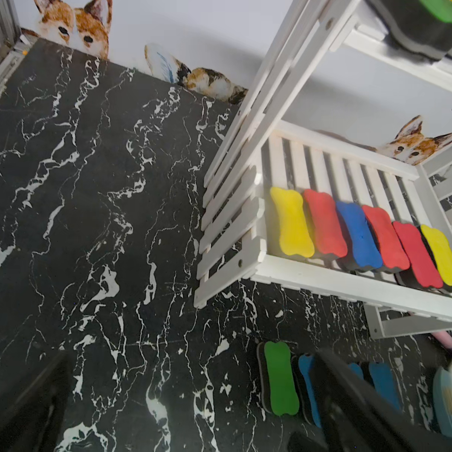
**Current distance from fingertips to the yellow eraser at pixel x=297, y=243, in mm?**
approx. 169 mm

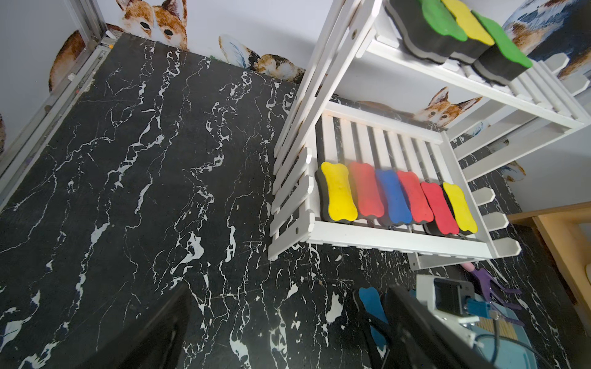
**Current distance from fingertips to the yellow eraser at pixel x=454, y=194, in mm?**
approx. 324 mm

